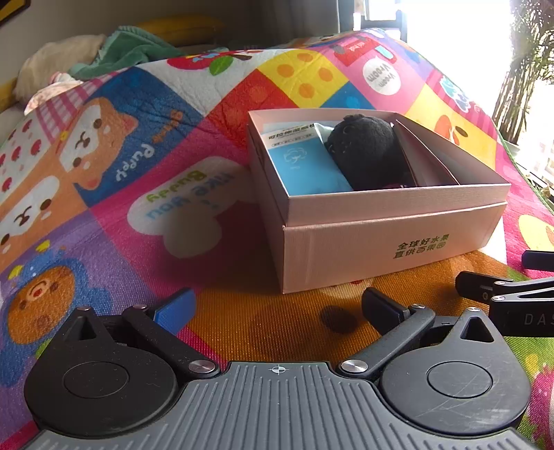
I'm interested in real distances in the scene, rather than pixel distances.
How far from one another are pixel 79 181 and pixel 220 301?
0.292 metres

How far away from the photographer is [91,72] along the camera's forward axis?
19.81 inches

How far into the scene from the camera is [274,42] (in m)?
0.689

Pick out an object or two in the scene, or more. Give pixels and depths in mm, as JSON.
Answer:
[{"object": "blue tissue pack", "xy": [305, 166], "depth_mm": 197}, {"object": "black plush toy", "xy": [367, 149], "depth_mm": 185}, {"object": "pink cardboard box", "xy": [381, 242], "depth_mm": 142}, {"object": "play mat", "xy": [145, 145], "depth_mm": 302}]

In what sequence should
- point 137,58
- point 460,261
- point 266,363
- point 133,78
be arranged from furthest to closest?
point 137,58 > point 133,78 > point 460,261 > point 266,363

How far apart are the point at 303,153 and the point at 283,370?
6.96 inches

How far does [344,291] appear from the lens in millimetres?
160

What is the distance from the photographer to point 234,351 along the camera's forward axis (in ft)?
0.419

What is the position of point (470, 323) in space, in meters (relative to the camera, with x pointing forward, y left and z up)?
(0.074, -0.074, -0.036)

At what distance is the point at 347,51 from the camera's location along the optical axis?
341mm

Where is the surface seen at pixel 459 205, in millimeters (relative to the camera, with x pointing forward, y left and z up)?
(136, -116, 15)

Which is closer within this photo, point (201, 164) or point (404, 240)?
point (404, 240)

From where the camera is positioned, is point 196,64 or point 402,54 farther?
point 402,54

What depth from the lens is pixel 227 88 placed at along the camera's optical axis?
304mm

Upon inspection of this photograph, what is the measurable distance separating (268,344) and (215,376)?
0.259 feet

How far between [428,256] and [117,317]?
19.4cm

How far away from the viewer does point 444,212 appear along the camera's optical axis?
13.5cm

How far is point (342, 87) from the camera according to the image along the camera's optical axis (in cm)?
33.1
